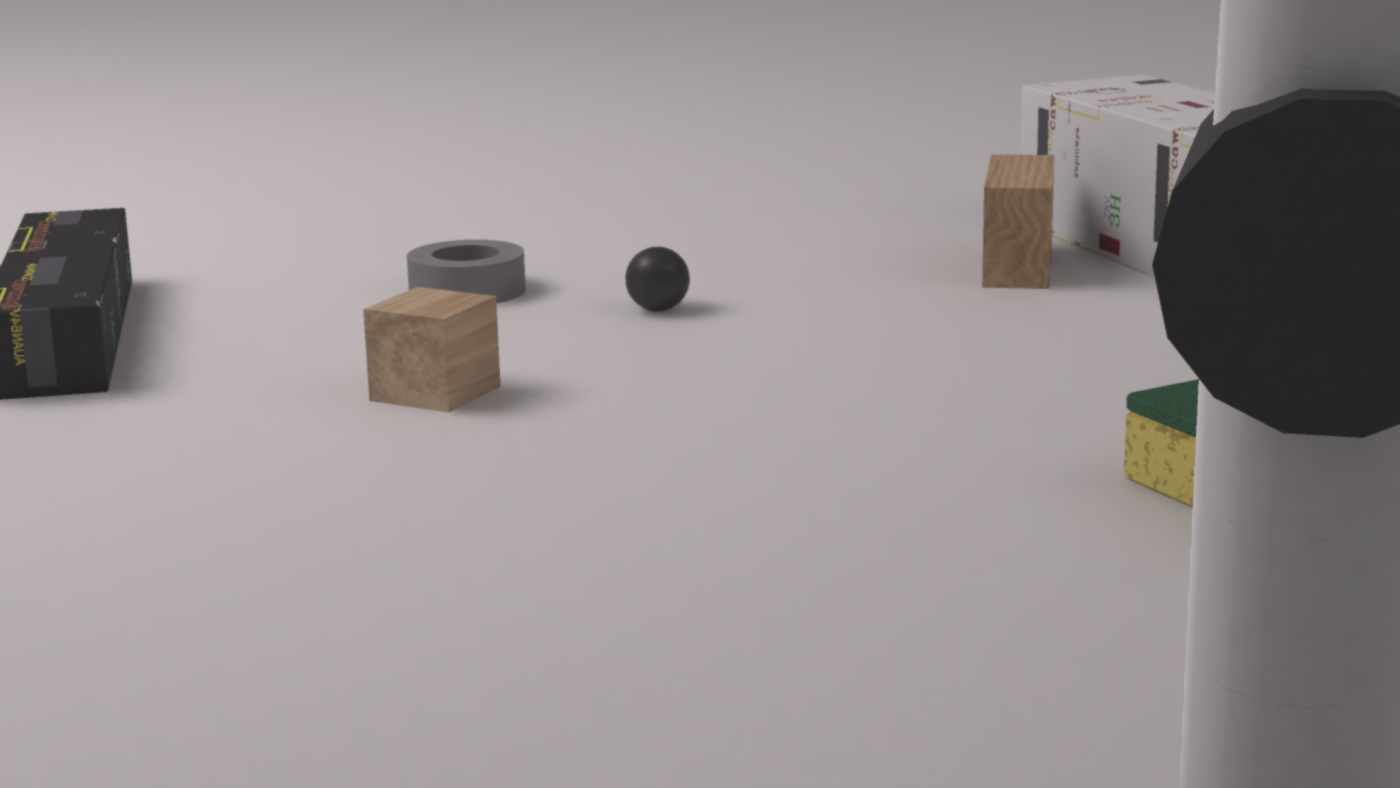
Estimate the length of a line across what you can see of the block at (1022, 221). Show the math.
True size ≈ 3.2 cm
Opposite edges: (983, 220), (1052, 222)
Size in pixels = √((1052 - 983)² + (222 - 220)²) = 69 px
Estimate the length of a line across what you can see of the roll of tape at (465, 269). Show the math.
True size ≈ 5.4 cm
Opposite edges: (407, 265), (524, 273)
Size in pixels = √((524 - 407)² + (273 - 265)²) = 117 px
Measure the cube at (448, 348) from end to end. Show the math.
True size ≈ 5.3 cm
Opposite edges: (366, 353), (498, 346)
Size in pixels = √((498 - 366)² + (353 - 346)²) = 132 px
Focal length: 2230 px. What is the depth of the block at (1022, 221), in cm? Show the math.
Depth = focal length · true size / size in pixels = 2230 · 3.2 / 69 = 103.4 cm
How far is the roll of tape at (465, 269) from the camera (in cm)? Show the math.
Depth = focal length · true size / size in pixels = 2230 · 5.4 / 117 = 102.9 cm
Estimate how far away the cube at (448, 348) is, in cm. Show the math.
Depth = focal length · true size / size in pixels = 2230 · 5.3 / 132 = 89.5 cm
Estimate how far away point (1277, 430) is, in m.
0.39
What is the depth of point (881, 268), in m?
1.08
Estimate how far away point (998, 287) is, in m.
1.04
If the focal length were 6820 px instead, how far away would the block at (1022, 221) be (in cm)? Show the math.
Depth = focal length · true size / size in pixels = 6820 · 3.2 / 69 = 316.3 cm
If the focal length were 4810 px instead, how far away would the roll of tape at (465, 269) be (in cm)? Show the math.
Depth = focal length · true size / size in pixels = 4810 · 5.4 / 117 = 222.0 cm
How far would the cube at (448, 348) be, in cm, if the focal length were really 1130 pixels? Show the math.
Depth = focal length · true size / size in pixels = 1130 · 5.3 / 132 = 45.4 cm
